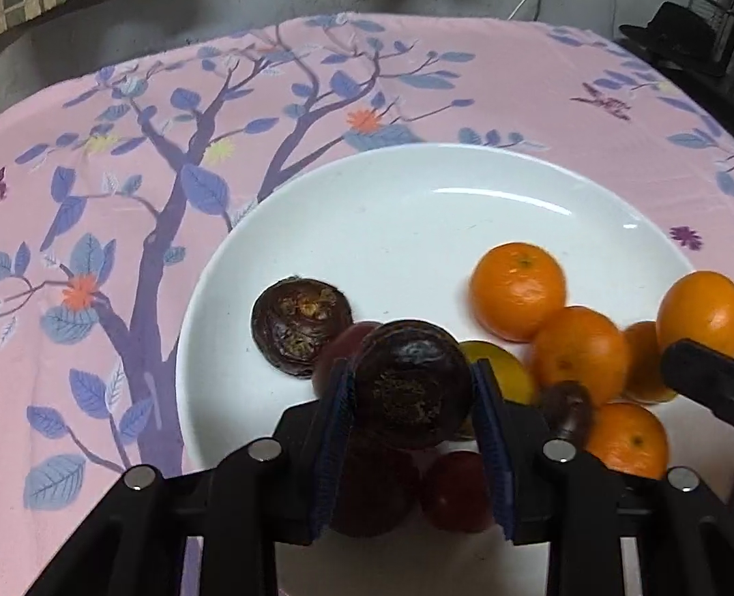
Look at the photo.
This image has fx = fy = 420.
Operator: In this picture, how far from the camera is the plate near 553,202?
A: 23.1 cm
B: 69.2 cm
C: 119.6 cm
D: 40.0 cm
Robot: A
Operator: depth of the dark fruit near 413,393
A: 20.0 cm
B: 5.2 cm
C: 39.1 cm
D: 10.2 cm
Robot: D
Operator: In this image, which is closer: the point at 646,46 or the point at 219,56?
A: the point at 219,56
B: the point at 646,46
Robot: A
Operator: Give me the depth of the point at 140,474.
A: 14.0 cm
B: 7.2 cm
Robot: B
Operator: What is the distance between the camera and the point at 490,51?
A: 39.9 cm
B: 21.4 cm
Robot: A
